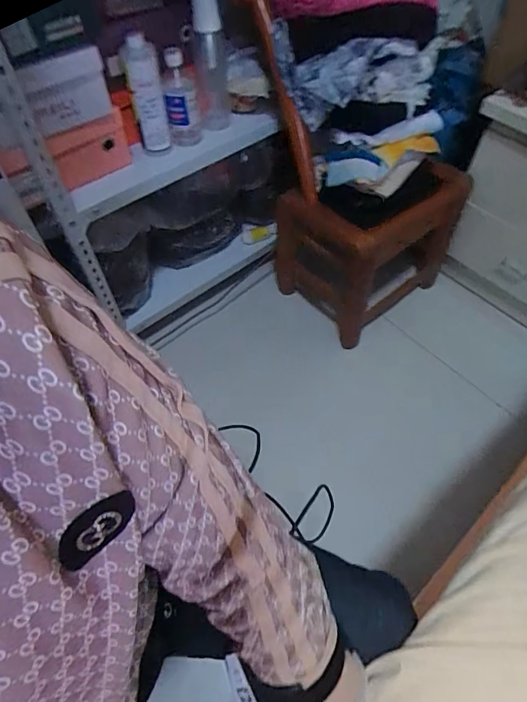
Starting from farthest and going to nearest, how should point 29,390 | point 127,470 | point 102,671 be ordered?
point 102,671, point 127,470, point 29,390

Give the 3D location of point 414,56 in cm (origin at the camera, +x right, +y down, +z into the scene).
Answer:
(27.8, -54.3, 79.1)

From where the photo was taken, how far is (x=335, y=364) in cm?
117.5

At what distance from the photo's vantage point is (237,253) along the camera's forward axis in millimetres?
1191

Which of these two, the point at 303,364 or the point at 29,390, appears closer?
the point at 29,390

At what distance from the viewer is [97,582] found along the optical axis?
209 mm

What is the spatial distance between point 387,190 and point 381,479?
720 millimetres

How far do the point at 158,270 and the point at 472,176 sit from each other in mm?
812

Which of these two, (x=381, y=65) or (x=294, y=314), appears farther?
(x=294, y=314)

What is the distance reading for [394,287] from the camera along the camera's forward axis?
4.027 feet

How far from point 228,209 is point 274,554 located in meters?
0.97

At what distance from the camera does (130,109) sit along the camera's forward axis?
78.8cm

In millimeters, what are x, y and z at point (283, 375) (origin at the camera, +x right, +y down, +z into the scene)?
(58, 71, 1222)

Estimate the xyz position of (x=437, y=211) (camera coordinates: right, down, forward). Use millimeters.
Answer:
(396, -317, 977)

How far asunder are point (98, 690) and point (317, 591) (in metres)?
0.16

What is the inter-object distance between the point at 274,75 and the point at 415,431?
0.88 m

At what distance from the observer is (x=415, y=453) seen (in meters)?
1.12

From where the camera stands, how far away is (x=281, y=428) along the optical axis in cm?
122.3

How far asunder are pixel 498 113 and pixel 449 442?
75.8 cm

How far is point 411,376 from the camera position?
43.81 inches

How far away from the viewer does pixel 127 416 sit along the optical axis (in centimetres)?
20.3

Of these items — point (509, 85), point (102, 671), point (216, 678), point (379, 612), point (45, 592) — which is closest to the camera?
point (45, 592)

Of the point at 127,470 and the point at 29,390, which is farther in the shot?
the point at 127,470
